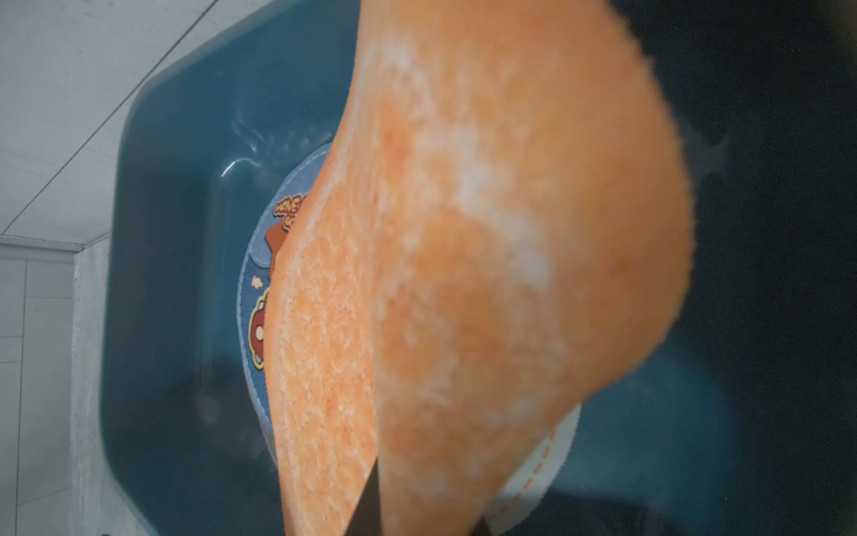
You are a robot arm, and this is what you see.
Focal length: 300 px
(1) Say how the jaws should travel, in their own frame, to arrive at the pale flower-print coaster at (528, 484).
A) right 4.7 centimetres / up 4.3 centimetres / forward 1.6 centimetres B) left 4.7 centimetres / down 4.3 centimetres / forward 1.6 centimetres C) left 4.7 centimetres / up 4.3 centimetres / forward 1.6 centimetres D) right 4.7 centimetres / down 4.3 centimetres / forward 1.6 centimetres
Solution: D
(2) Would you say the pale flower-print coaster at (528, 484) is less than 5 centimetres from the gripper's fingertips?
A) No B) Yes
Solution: A
